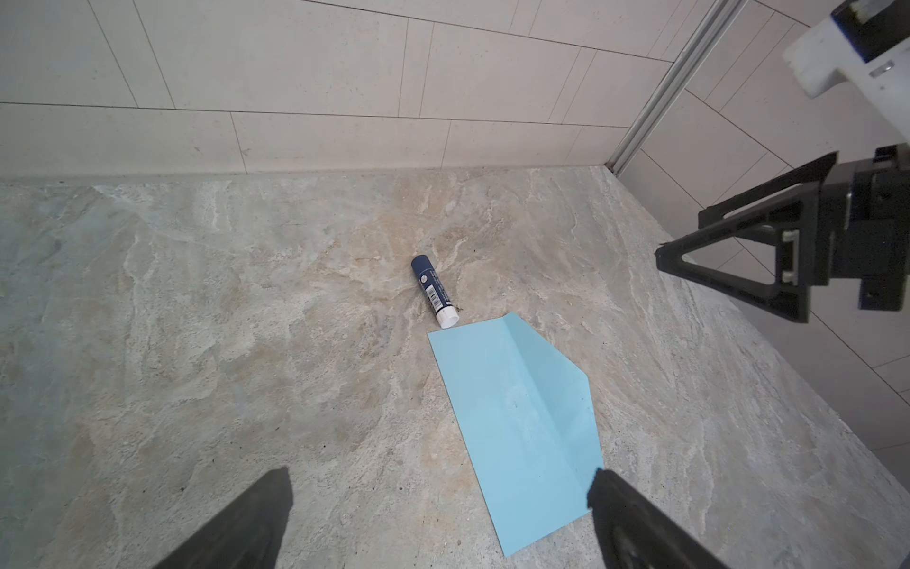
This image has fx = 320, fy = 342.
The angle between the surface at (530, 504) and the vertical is 90°.
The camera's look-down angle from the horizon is 48°.
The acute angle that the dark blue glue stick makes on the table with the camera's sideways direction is 61°.
